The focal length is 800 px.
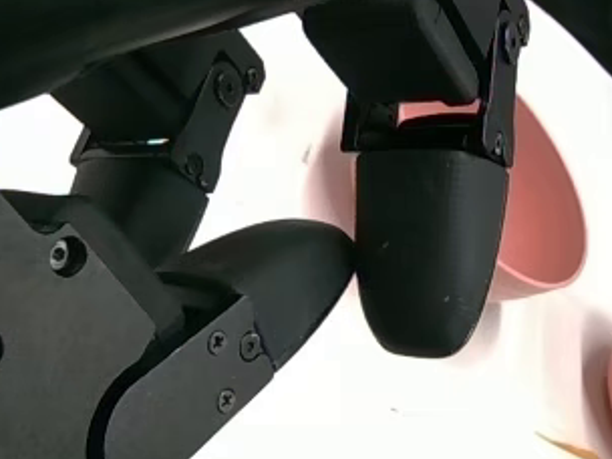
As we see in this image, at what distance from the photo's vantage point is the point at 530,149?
1.221 feet

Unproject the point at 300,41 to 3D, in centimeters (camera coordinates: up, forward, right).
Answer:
(9.0, 38.0, -0.2)

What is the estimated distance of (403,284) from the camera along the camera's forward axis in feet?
0.411

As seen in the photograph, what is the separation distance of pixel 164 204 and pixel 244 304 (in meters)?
0.025

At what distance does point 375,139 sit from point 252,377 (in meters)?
0.044

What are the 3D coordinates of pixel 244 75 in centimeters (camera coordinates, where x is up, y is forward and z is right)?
(2.7, 13.8, -1.0)

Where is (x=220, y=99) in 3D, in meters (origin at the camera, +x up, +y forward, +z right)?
(0.022, 0.135, -0.014)

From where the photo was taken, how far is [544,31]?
620 mm

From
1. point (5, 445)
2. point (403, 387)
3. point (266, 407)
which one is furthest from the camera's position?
point (403, 387)

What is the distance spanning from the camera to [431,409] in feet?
1.044

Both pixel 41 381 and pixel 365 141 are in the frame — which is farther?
pixel 365 141

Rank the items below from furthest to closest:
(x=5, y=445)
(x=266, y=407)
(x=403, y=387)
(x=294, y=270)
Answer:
(x=403, y=387) → (x=266, y=407) → (x=294, y=270) → (x=5, y=445)

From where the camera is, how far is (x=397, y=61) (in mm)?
122

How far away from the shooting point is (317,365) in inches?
11.39

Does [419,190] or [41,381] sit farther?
[419,190]

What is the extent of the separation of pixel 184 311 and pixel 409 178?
0.040 meters

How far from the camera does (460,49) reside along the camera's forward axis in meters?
0.122

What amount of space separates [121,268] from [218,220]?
197 millimetres

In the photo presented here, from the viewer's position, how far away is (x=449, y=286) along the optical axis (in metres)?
0.122

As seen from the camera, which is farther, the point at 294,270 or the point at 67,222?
the point at 294,270

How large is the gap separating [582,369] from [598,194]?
0.167m

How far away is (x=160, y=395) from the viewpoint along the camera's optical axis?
0.102 m

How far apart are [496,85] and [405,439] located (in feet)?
0.661
